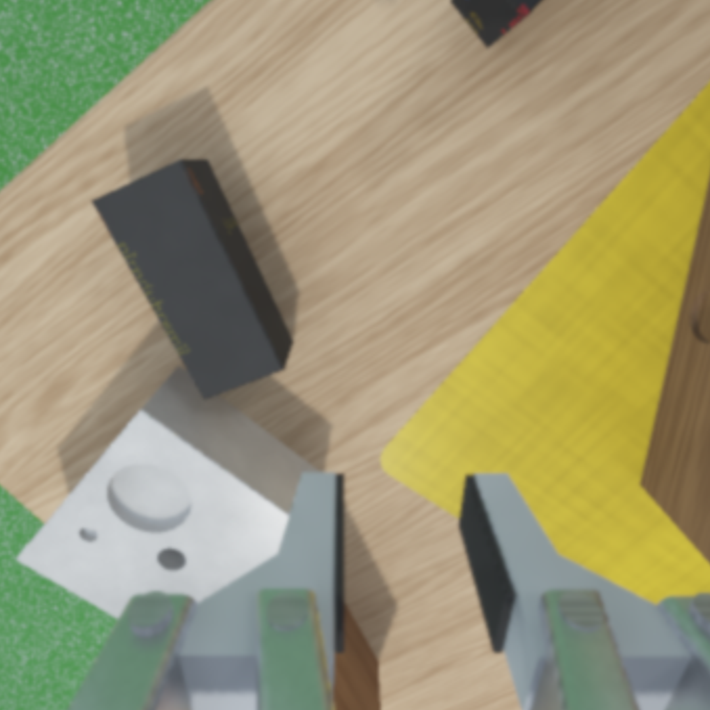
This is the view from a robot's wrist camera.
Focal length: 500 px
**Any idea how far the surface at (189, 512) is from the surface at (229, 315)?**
8.8 centimetres

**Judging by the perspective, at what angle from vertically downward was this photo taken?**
21°

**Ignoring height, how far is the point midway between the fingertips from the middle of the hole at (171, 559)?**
13.7 centimetres

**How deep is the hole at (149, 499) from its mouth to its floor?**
0.5 centimetres

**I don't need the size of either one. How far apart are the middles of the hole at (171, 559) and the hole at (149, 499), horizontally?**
3.2 centimetres

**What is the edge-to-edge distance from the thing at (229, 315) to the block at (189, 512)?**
1.3 centimetres

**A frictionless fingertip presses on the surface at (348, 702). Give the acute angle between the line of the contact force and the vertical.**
90°

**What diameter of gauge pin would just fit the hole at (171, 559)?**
1.3 centimetres

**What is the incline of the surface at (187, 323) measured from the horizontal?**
0°

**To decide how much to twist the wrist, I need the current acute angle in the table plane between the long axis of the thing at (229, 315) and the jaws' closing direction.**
68°

